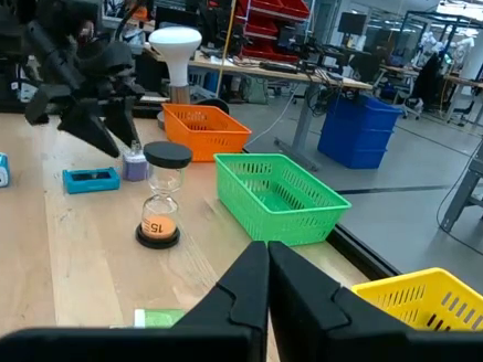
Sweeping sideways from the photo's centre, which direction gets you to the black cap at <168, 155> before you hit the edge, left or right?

Left.

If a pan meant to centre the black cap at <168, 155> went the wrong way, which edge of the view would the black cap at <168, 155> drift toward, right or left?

Left.

